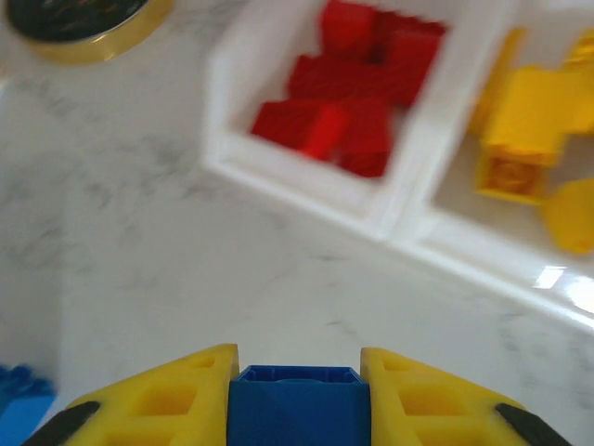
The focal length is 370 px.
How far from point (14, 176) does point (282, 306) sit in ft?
0.767

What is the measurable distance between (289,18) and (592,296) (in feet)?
0.739

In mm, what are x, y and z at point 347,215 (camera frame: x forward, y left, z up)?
(199, -28, 6)

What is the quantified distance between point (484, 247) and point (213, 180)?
0.174 meters

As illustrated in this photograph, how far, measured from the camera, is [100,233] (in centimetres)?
25.1

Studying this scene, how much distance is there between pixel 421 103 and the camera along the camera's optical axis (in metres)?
0.166

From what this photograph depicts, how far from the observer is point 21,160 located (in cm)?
28.3

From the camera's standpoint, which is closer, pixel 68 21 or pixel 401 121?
pixel 401 121

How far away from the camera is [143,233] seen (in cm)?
24.7

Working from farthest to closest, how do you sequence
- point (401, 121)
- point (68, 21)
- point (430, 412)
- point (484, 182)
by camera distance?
point (68, 21) > point (401, 121) > point (484, 182) > point (430, 412)

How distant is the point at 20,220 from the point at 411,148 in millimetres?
272

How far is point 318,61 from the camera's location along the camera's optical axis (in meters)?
0.252

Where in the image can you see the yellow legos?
(524,122)

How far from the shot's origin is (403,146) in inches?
6.66

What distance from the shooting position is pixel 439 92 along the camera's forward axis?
0.166 meters

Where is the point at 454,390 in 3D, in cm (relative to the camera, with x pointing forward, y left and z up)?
(6.8, -3.0, -3.1)

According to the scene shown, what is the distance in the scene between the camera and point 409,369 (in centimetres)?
7.7

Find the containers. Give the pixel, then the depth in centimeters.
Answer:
(297, 197), 20.9 centimeters

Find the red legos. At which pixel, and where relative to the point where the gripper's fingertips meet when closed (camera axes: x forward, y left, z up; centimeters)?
[353, 93], offset (14.6, -3.6, 12.3)
